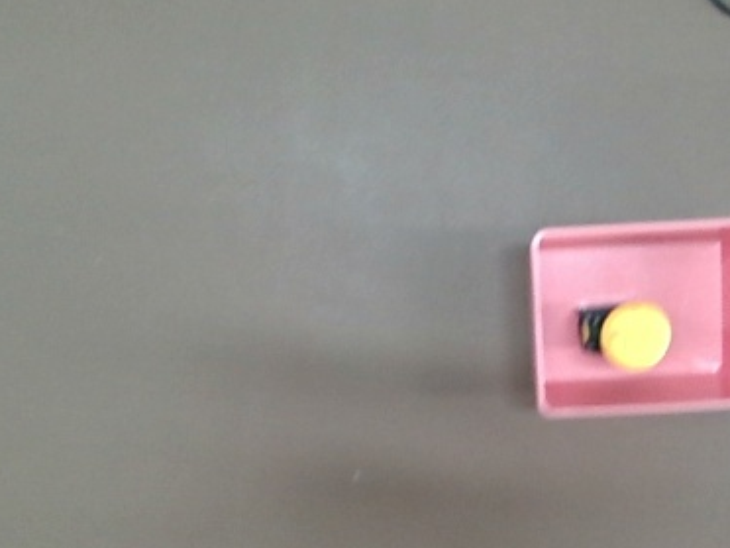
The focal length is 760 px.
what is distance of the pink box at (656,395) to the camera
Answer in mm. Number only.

460

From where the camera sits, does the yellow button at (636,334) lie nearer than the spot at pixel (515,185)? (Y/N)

Y

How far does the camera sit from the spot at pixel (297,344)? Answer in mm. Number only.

517

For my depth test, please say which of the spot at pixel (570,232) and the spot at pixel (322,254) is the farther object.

spot at pixel (322,254)

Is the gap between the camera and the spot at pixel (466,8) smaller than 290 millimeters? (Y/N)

N

